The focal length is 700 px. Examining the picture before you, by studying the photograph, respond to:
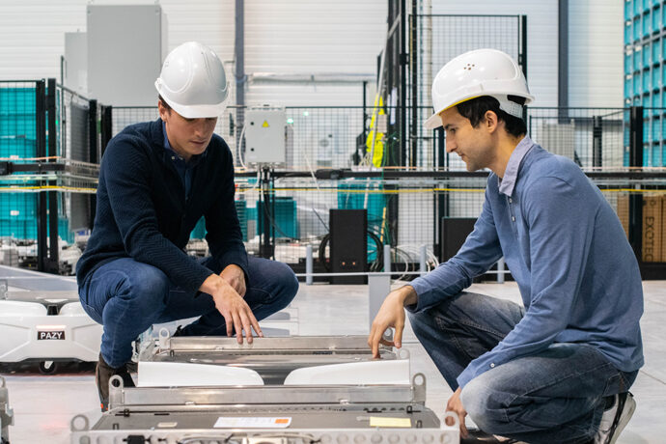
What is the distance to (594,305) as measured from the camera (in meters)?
1.71

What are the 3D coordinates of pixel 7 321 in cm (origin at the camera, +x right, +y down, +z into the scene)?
(-155, 48, 332)

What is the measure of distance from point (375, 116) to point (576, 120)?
4872 mm

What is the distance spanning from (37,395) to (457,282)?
1.92 meters

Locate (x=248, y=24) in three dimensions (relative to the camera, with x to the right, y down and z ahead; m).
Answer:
(-1.42, -3.32, 11.72)

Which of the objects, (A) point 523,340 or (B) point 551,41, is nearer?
(A) point 523,340

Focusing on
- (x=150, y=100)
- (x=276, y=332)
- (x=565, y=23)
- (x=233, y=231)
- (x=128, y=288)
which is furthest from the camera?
(x=565, y=23)

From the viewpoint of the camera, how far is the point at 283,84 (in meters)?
11.8

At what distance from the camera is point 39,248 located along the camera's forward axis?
632cm

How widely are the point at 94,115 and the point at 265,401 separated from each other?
5099 millimetres

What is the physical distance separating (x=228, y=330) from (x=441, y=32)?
9.95 m

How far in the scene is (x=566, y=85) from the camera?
1166 cm

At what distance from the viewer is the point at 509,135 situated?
1.82 metres

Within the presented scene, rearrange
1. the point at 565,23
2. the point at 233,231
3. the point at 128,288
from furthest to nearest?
the point at 565,23, the point at 233,231, the point at 128,288

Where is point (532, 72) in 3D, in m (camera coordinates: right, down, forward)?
(3.39, -2.53, 11.84)

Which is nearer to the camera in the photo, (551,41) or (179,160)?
(179,160)

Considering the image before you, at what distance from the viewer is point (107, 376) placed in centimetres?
213

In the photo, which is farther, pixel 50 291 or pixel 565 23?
pixel 565 23

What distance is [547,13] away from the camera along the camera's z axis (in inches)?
463

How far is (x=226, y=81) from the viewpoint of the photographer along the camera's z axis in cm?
221

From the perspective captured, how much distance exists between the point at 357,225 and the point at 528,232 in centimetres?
536

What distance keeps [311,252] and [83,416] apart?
545cm

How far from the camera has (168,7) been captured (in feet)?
38.2
